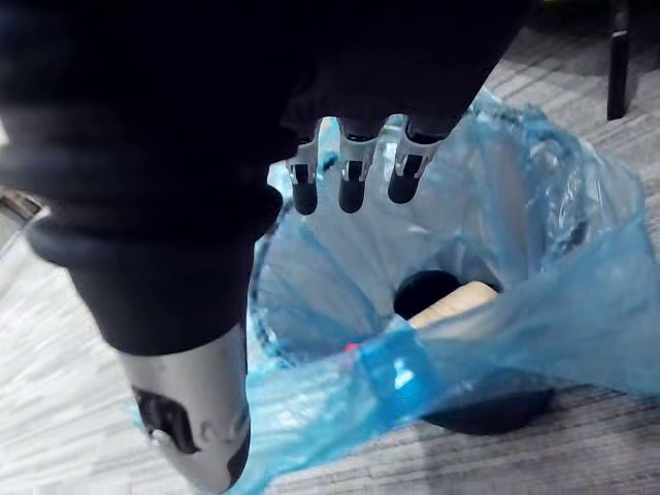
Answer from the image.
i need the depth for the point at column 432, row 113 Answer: 0.080 m
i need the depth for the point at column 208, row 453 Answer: 0.081 m
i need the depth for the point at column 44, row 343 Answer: 1.090 m
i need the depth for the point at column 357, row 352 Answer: 0.201 m
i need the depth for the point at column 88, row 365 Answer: 0.877 m
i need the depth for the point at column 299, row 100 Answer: 0.061 m
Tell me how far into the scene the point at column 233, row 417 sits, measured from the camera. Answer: 0.084 m
